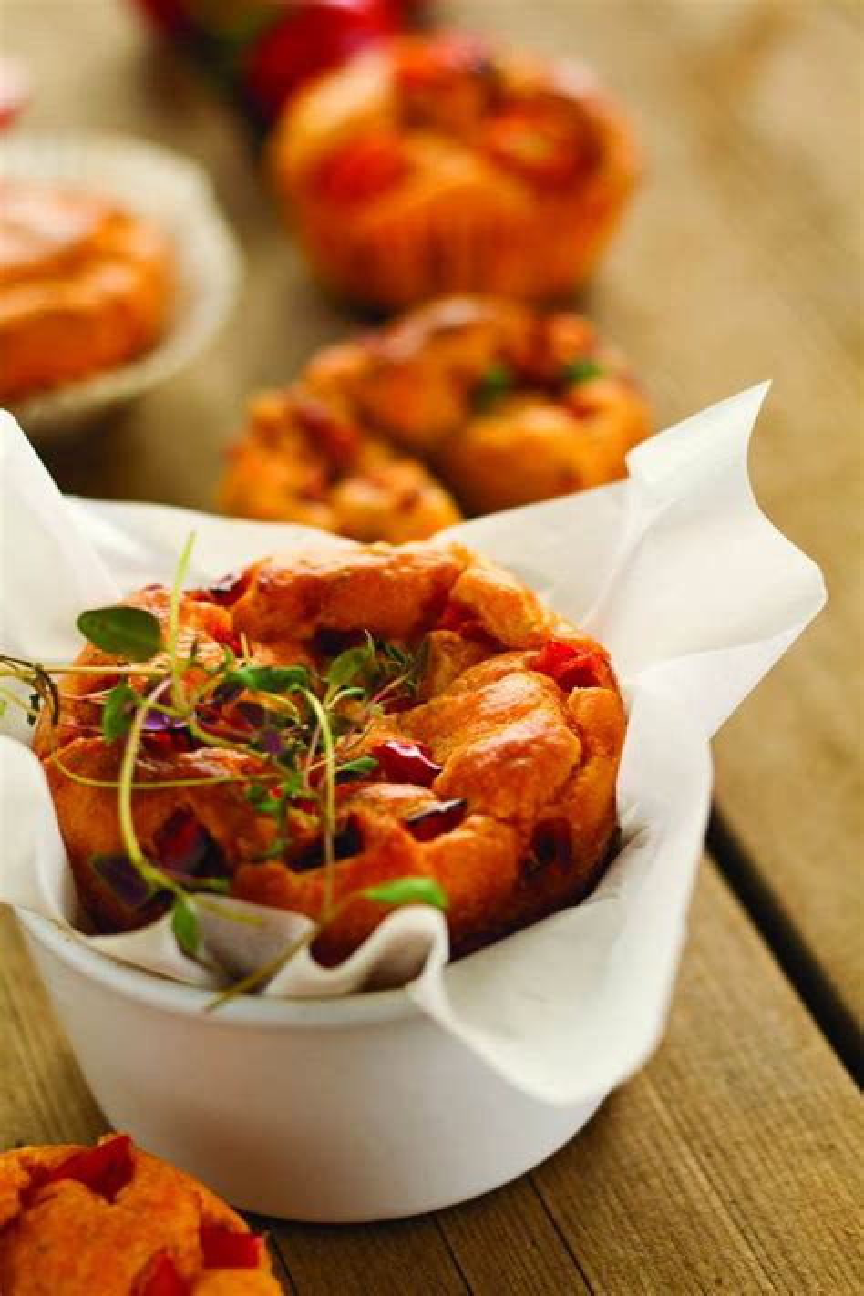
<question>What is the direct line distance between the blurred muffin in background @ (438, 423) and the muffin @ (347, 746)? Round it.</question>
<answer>15 centimeters</answer>
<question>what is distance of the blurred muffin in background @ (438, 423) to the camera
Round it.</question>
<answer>50 centimeters</answer>
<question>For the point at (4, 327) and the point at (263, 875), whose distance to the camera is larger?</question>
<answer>The point at (4, 327)</answer>
